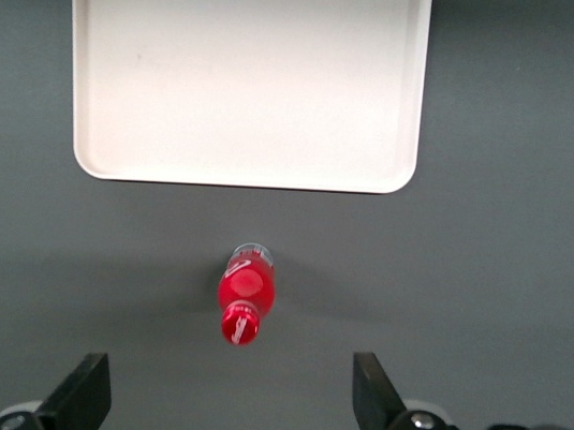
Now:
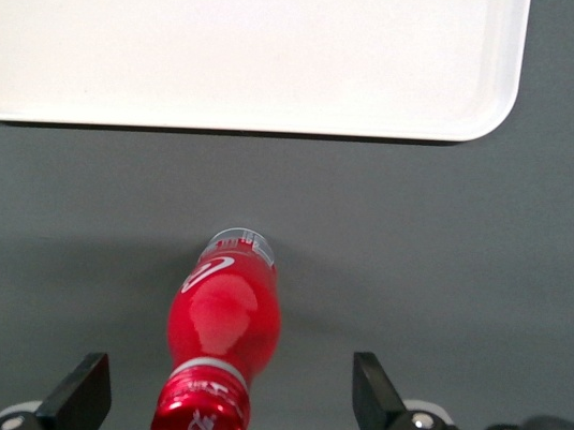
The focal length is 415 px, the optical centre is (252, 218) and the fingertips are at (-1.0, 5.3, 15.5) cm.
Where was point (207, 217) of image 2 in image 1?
[233, 237]
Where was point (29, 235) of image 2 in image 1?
[122, 250]
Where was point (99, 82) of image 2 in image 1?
[169, 156]
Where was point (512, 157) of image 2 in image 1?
[417, 201]
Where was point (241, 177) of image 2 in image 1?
[254, 213]
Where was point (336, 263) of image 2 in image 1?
[312, 265]
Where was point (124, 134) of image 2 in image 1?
[184, 187]
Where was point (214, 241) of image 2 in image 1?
[237, 251]
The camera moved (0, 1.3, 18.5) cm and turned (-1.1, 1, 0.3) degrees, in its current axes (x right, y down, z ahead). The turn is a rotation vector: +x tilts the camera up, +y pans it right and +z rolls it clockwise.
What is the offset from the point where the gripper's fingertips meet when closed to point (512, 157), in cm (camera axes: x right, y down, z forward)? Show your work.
Same point in image 1: (417, 201)
Lens distortion: small
Without the rotation = (417, 201) rotated by (1.1, -1, -0.3) degrees = (409, 192)
Shift in x = 409 - 512 = -103 px
Pixels from centre = 409 - 252 = 157 px
Depth = (focal length * move right - pixels from centre * move ahead) / shift = (415 * 0 - 157 * 18.5) / (-103) = (0 - 2904.5) / (-103) = -2904.5 / (-103) = 28.2 cm
Right of the camera ~ 17.9 cm
Down from the camera ~ -4.2 cm
From the fingertips = (right, down, depth) - fingertips = (17.9, -4.2, 28.2) - (-1.0, 5.3, 15.5) = (18.9, -9.5, 12.7) cm
Is that point where the fingertips would close? no
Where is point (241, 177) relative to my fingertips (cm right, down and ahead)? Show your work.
Same point in image 1: (254, 213)
Lens distortion: small
Without the rotation = (254, 213) rotated by (1.1, -1, -0.3) degrees = (247, 205)
Shift in y = 205 - 177 = 28 px
Pixels from centre = 205 - 218 = -13 px
Depth = (focal length * move down - pixels from centre * move ahead) / shift = (415 * 1.3 - (-13) * 18.5) / 28 = (539.5 - (-240.5)) / 28 = 780 / 28 = 27.9 cm
Right of the camera = (x - centre x) * depth / focal length = (241 - 252) * 27.9 / 415 = -0.7 cm
Down from the camera = (y - centre y) * depth / focal length = (177 - 218) * 27.9 / 415 = -2.8 cm
From the fingertips = (right, down, depth) - fingertips = (-0.7, -2.8, 27.9) - (-1.0, 5.3, 15.5) = (0.3, -8.1, 12.4) cm
Is that point where the fingertips would close? no
